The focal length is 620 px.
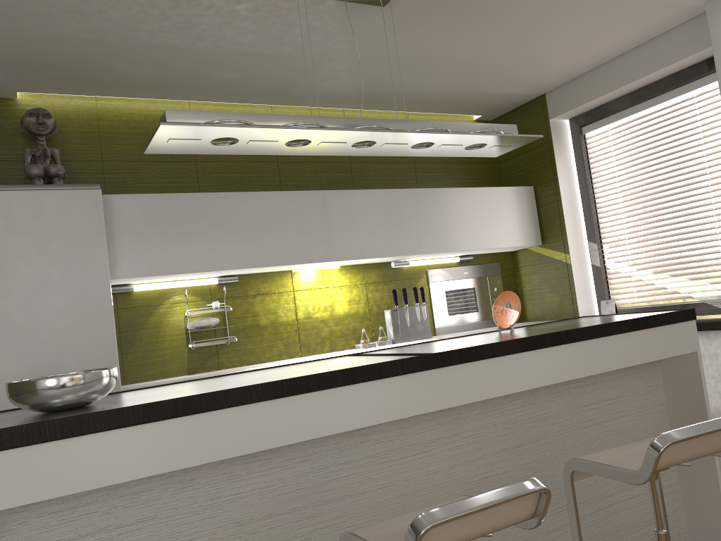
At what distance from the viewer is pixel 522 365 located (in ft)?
7.74

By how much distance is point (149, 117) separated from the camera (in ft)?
11.9

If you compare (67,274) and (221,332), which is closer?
(67,274)

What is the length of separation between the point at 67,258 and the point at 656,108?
11950 mm

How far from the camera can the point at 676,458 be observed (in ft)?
6.04

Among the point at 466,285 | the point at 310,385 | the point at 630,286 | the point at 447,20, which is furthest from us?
the point at 466,285

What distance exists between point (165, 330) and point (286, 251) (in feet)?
2.65

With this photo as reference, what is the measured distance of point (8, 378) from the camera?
2735 millimetres

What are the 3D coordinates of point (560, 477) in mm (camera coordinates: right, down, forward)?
(850, 877, 2650)

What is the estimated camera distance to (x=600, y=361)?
2558 mm

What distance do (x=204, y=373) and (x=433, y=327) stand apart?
5.41ft

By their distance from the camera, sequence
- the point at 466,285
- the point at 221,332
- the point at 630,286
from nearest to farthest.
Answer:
the point at 221,332
the point at 630,286
the point at 466,285

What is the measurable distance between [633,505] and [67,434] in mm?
2420

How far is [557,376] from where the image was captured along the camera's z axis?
7.99 ft

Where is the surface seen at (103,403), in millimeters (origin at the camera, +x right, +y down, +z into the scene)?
(-799, 413, 1943)

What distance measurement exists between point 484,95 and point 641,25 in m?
1.09

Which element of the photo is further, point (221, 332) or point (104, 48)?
point (221, 332)

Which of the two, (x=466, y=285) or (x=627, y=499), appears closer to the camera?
(x=627, y=499)

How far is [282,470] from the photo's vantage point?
2.08 meters

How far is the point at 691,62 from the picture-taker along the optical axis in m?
3.55

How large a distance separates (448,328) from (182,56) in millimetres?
2487

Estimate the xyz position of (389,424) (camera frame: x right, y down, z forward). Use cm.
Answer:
(11, 57, 230)

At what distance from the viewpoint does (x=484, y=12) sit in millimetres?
3012
